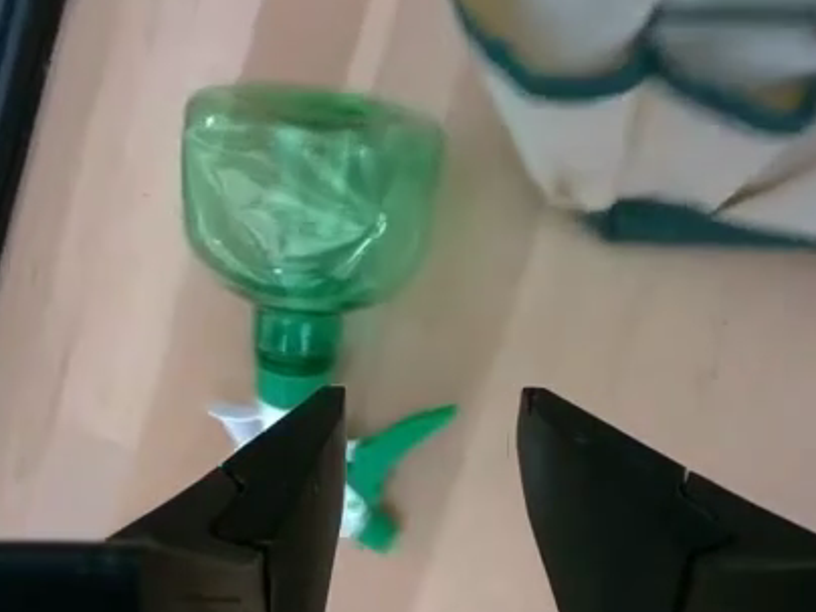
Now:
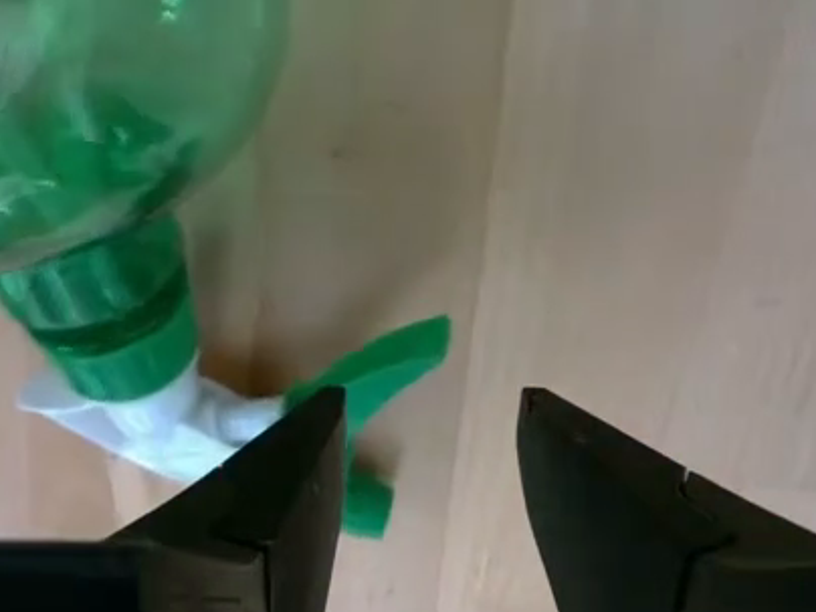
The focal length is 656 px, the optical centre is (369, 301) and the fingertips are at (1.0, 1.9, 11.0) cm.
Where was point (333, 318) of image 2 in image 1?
[397, 403]
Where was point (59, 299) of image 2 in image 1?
[281, 336]
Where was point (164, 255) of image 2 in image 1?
[332, 337]
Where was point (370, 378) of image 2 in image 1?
[399, 430]
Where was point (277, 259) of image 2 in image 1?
[379, 366]
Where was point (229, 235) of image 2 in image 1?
[357, 350]
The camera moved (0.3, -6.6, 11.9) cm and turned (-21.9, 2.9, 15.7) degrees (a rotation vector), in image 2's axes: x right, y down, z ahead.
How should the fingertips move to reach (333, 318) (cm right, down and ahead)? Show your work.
Match in image 1: (397, 403)
Lens distortion: small
Corrected for the turn = (397, 403) rotated by (21.9, -2.9, -15.7) degrees = (356, 145)
Disparity in y = 145 - 318 = -173 px
Pixels from centre = 145 - 301 = -156 px
Depth = (focal length * move down - pixels from centre * move ahead) / disparity = (656 * (-6.6) - (-156) * 11.9) / (-173) = (-4329.6 - (-1856.4)) / (-173) = -2473.2 / (-173) = 14.3 cm
Right of the camera = (x - centre x) * depth / focal length = (333 - 369) * 14.3 / 656 = -0.8 cm
Down from the camera = (y - centre y) * depth / focal length = (318 - 301) * 14.3 / 656 = 0.4 cm
Offset = (right, down, depth) - fingertips = (-0.8, 0.4, 14.3) - (1.0, 1.9, 11.0) = (-1.8, -1.5, 3.3) cm
Between the fingers? no
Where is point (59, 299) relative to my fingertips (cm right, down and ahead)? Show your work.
Match in image 1: (281, 336)
Lens distortion: small
Corrected for the turn = (281, 336) rotated by (21.9, -2.9, -15.7) degrees = (220, 109)
Disparity in y = 109 - 299 = -190 px
Pixels from centre = 109 - 301 = -192 px
Depth = (focal length * move down - pixels from centre * move ahead) / disparity = (656 * (-6.6) - (-192) * 11.9) / (-190) = (-4329.6 - (-2284.8)) / (-190) = -2044.8 / (-190) = 10.8 cm
Right of the camera = (x - centre x) * depth / focal length = (59 - 369) * 10.8 / 656 = -5.1 cm
Down from the camera = (y - centre y) * depth / focal length = (299 - 301) * 10.8 / 656 = 0.0 cm
Offset = (right, down, depth) - fingertips = (-5.1, 0.0, 10.8) - (1.0, 1.9, 11.0) = (-6.1, -1.9, -0.2) cm
Between the fingers? no
